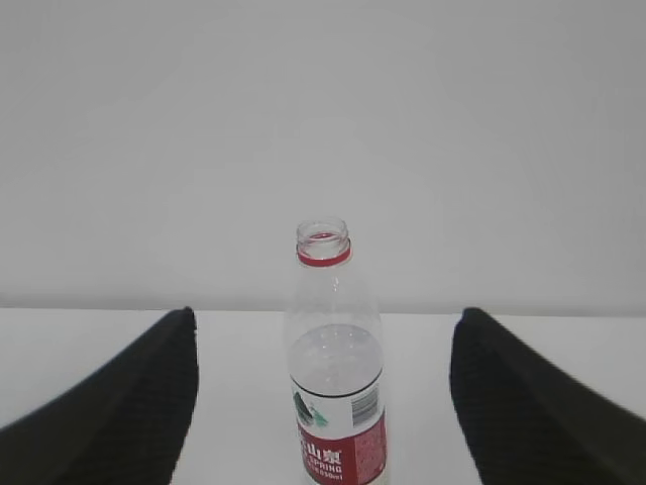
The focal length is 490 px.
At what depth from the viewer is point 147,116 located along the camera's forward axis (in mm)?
505

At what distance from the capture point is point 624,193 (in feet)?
1.567

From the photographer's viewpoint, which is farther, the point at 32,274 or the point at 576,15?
the point at 32,274

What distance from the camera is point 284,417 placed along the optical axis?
0.446 meters

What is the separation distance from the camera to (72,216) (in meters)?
0.583

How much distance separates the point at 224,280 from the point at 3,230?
0.274 metres

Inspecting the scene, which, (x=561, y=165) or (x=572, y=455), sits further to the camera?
(x=561, y=165)

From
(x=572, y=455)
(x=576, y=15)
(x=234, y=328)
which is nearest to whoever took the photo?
(x=572, y=455)

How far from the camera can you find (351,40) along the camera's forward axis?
1.444 feet

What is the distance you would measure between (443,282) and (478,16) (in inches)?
10.96

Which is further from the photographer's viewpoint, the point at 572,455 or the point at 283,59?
the point at 283,59

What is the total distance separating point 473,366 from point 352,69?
388mm

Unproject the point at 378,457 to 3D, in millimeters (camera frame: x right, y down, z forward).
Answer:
(36, 158, 339)

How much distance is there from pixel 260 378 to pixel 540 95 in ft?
1.221

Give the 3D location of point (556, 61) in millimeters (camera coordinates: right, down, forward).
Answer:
(197, -139, 426)

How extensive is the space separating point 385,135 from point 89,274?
1.344ft

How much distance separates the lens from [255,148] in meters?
0.506

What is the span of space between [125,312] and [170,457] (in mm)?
563

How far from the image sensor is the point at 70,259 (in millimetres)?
616

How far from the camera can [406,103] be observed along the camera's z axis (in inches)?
18.19

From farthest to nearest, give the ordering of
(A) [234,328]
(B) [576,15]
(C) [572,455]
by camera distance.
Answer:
(A) [234,328], (B) [576,15], (C) [572,455]

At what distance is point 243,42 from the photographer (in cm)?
45.4

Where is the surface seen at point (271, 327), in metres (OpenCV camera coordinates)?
(-0.062, 0.117, 0.562)
